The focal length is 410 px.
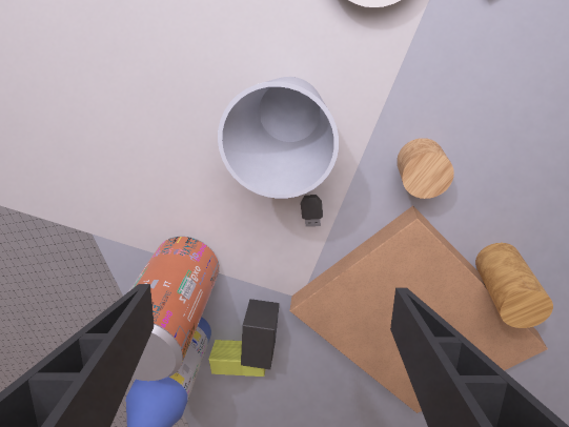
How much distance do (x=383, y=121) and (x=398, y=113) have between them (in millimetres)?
13

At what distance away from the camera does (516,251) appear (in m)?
0.364

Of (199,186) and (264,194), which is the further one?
(199,186)

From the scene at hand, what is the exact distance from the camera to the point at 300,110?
1.085ft

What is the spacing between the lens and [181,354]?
317mm

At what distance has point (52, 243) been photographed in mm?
1376

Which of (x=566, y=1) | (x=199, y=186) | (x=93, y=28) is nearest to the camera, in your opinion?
(x=566, y=1)

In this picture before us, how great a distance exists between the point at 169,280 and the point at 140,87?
0.161m

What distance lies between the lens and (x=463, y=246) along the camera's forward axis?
38.0 centimetres

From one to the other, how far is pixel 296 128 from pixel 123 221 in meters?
0.198

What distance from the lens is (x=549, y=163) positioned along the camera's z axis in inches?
13.12

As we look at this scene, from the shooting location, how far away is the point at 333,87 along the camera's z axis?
1.059ft

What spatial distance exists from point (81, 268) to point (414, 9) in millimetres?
1411

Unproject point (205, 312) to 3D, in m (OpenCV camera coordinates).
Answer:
(-0.087, 0.109, 0.456)

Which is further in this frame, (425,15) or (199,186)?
(199,186)

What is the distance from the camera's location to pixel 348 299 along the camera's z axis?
0.393 metres

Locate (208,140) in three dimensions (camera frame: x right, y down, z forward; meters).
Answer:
(-0.065, -0.063, 0.356)

